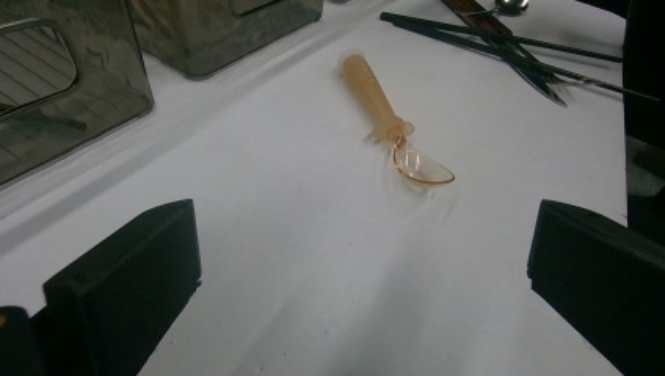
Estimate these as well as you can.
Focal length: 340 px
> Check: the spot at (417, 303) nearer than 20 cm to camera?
Yes.
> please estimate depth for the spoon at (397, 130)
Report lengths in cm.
21
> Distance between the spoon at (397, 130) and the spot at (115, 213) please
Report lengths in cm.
16
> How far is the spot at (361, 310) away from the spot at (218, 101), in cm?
15
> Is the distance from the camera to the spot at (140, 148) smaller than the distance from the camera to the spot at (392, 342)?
No.
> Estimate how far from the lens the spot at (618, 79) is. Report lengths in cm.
33
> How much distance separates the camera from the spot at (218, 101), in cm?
21
